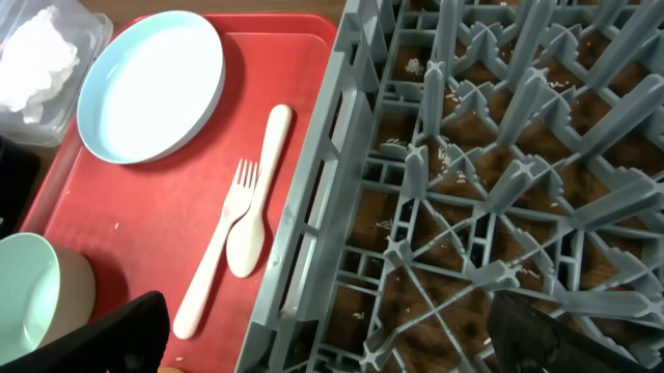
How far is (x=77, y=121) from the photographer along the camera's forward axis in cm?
38.4

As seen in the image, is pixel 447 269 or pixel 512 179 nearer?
pixel 512 179

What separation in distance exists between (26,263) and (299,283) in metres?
0.304

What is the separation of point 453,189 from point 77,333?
0.748ft

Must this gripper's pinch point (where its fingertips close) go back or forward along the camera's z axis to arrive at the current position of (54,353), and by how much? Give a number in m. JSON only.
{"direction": "back", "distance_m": 0.035}

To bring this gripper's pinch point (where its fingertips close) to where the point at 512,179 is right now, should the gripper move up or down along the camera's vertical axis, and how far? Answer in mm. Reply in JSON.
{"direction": "up", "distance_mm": 38}

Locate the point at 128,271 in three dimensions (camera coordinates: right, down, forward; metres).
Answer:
(-0.189, 0.082, 0.314)

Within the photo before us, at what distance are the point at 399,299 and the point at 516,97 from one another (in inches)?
5.90

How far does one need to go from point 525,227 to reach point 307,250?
0.485 feet

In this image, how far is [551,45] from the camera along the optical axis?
243 mm

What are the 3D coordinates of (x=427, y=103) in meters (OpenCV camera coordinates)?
(0.064, -0.053, 0.218)

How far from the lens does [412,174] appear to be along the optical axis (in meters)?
0.203

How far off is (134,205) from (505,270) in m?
0.331

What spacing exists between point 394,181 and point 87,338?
21.9 cm

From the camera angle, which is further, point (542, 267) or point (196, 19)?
point (196, 19)

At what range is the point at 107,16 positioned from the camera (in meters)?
0.447

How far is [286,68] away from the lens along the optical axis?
335 mm

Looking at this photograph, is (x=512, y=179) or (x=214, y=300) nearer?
(x=512, y=179)

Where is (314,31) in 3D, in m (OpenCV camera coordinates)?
(-0.014, -0.153, 0.334)

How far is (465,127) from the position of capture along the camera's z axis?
25.8 cm

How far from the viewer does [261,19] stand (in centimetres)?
34.9

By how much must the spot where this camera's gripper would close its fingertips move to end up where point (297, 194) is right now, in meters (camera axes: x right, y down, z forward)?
(-0.017, -0.030, 0.089)

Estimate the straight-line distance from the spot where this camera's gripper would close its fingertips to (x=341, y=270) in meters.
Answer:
0.156

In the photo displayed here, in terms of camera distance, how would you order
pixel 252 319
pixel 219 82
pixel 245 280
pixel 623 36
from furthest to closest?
1. pixel 219 82
2. pixel 245 280
3. pixel 623 36
4. pixel 252 319

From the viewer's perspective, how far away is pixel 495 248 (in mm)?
228

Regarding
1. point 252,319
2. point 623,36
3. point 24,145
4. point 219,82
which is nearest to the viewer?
point 252,319

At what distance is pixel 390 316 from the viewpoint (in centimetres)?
23.4
